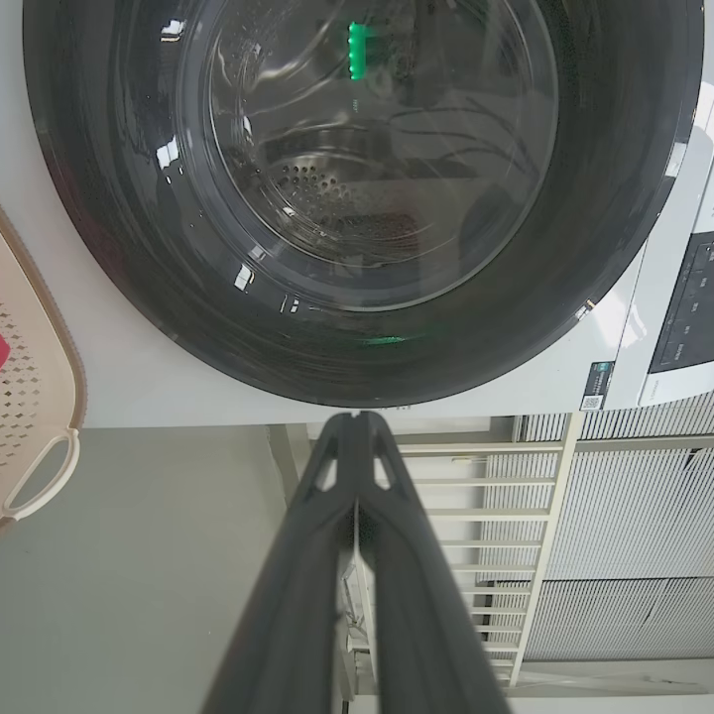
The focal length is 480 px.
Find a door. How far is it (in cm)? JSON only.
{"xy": [116, 249], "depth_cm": 40.4}
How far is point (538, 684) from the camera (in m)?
2.631
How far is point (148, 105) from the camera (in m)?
0.360
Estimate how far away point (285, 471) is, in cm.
176.7
